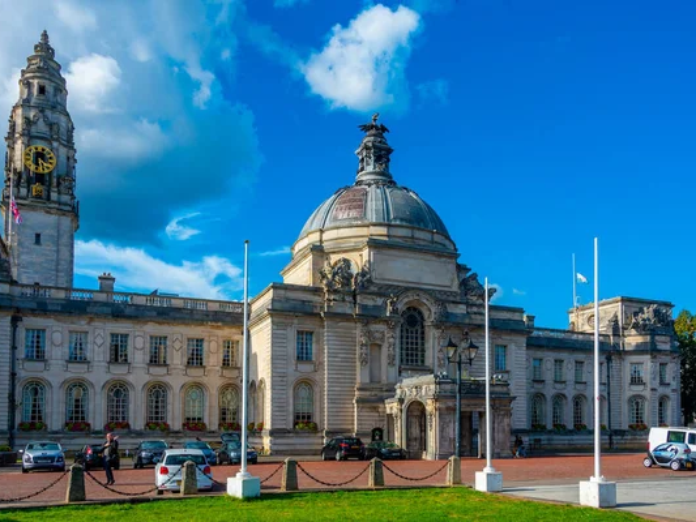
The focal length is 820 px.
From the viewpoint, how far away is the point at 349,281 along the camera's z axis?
57225mm

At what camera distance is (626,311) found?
248 ft

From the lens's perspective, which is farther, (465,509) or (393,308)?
(393,308)

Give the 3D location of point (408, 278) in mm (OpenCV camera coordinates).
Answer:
(4427, 1299, 60184)

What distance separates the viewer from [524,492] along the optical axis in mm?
27669

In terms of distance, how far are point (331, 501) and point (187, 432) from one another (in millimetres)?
34050

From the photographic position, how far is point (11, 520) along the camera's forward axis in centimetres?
2091

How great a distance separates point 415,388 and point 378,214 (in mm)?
16964

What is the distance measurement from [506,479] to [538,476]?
2286 millimetres

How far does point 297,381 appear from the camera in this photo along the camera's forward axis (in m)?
55.1

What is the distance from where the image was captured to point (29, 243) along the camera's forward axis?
67.1m

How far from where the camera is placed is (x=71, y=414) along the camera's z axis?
178 feet

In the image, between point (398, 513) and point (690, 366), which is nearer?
point (398, 513)

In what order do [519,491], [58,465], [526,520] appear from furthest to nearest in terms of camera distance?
[58,465]
[519,491]
[526,520]

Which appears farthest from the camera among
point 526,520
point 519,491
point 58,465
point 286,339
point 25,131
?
point 25,131

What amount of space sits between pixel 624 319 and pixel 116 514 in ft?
203

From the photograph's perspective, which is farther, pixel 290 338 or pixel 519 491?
pixel 290 338

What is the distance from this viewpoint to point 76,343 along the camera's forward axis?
55.0m

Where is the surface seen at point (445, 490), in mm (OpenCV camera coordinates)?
(3353, 7844, 27947)

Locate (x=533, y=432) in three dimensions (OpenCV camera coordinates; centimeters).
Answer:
(1534, 1421, 6744)

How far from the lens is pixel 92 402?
54.9 metres

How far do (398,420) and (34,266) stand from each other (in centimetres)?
3357

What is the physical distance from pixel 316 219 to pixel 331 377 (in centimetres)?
1687
